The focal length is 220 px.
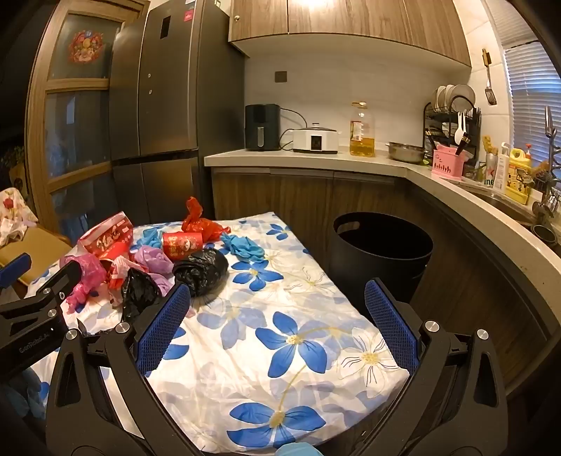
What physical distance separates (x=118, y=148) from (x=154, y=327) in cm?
138.4

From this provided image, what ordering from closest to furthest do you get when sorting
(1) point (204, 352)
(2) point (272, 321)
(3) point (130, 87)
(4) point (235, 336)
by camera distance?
1. (1) point (204, 352)
2. (4) point (235, 336)
3. (2) point (272, 321)
4. (3) point (130, 87)

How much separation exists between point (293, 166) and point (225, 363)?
0.84 m

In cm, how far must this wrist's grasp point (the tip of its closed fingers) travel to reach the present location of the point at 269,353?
16.7

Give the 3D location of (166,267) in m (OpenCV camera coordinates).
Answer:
(-0.200, 0.080, 0.343)

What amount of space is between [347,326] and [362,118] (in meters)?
1.16

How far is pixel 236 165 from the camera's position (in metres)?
0.99

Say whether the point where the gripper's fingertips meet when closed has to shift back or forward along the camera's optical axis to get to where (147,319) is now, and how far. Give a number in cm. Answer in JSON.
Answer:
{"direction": "back", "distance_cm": 5.8}

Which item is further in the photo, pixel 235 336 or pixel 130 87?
pixel 130 87

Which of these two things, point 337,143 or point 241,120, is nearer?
point 337,143

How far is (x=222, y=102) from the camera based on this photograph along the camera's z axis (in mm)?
1073

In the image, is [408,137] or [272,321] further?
[408,137]

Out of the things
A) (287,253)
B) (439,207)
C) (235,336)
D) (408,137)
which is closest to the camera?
(235,336)

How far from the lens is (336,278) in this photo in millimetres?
391

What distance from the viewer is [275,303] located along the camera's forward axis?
0.31 meters

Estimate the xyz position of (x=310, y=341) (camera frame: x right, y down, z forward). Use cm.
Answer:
(4.4, 15.6, 24.8)

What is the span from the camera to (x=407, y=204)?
0.84m

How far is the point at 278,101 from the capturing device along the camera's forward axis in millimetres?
1316

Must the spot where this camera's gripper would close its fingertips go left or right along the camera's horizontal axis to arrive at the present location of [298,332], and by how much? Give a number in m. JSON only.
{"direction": "right", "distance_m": 0.027}

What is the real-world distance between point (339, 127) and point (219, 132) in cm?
78.3

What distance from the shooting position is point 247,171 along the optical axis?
99.8 cm

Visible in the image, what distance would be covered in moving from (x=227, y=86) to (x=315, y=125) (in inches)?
23.28

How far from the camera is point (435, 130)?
1.02 meters

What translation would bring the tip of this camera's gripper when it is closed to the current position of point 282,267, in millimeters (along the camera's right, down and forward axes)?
(8, 52, 288)

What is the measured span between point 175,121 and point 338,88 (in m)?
1.05

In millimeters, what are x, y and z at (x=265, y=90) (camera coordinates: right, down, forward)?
(-85, -941, 1305)

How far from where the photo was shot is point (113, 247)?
0.34m
